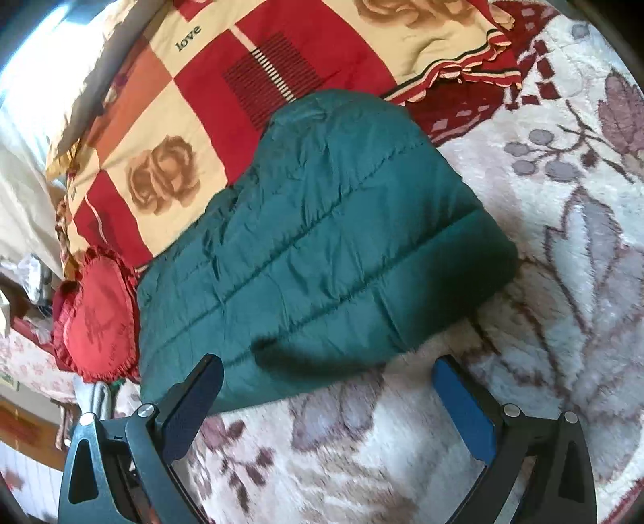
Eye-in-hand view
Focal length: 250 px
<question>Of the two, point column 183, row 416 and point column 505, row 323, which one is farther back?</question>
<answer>Point column 505, row 323 is farther.</answer>
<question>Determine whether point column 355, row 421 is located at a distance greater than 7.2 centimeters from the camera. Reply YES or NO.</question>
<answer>YES.</answer>
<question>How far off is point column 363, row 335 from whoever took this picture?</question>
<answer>Maybe 10.9 centimeters.</answer>
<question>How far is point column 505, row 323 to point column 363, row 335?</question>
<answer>7.0 centimeters or so.</answer>
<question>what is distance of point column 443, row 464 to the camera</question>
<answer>I'd say 8.3 centimeters.</answer>
